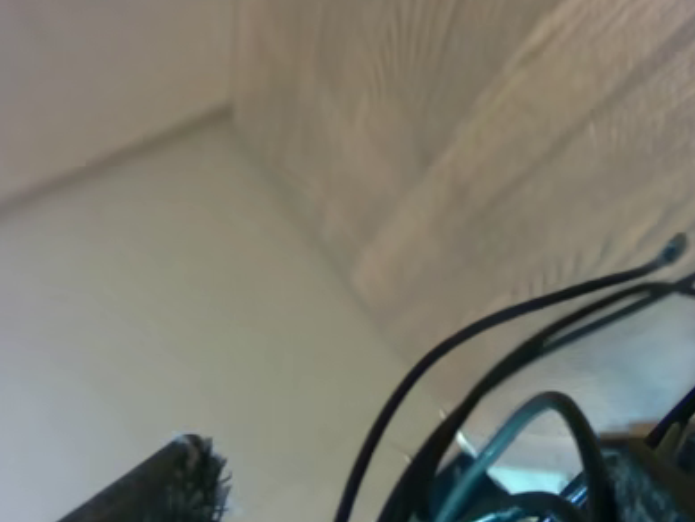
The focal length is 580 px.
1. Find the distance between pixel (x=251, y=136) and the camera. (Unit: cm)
Close to 109.1 cm.
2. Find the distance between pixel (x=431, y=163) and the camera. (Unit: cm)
Close to 62.9 cm.
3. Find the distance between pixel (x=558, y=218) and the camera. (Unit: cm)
Close to 50.3 cm.
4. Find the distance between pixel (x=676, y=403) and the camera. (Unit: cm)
Close to 49.8 cm.
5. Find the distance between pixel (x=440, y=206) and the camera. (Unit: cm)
Close to 66.4 cm.
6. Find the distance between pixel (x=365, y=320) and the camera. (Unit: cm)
Close to 108.1 cm.
